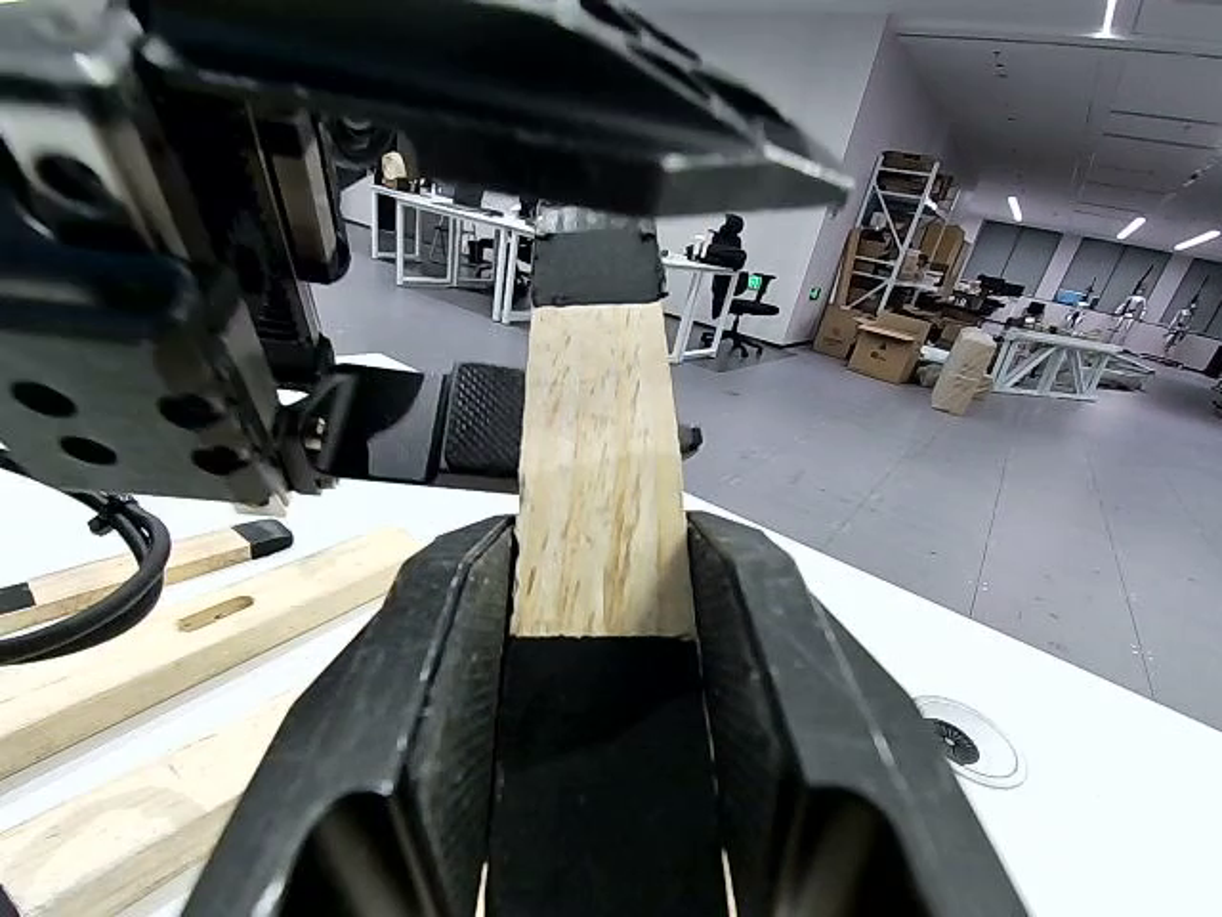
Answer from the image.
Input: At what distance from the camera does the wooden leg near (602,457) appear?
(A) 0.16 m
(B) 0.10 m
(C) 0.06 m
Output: (B)
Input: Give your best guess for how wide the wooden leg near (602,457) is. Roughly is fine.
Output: 0.03 m
